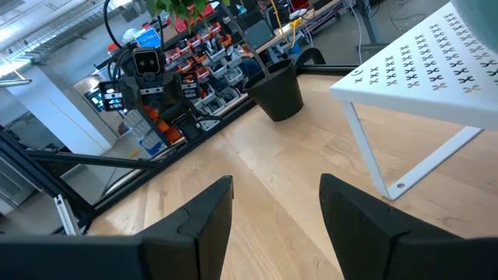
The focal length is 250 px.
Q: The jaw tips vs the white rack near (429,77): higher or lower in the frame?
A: Lower.
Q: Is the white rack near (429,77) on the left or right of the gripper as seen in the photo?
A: right
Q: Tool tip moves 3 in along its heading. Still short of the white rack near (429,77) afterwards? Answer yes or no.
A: No.
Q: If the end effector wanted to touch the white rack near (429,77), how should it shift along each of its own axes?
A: 3.7 in to the right / 1.5 in up / 2.2 in forward.
